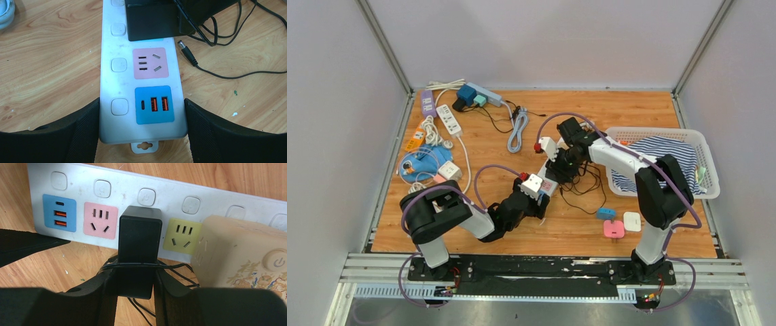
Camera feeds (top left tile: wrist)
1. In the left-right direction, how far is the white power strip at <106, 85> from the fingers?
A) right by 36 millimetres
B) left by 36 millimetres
B
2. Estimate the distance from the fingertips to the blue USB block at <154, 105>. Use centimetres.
1.9 centimetres.
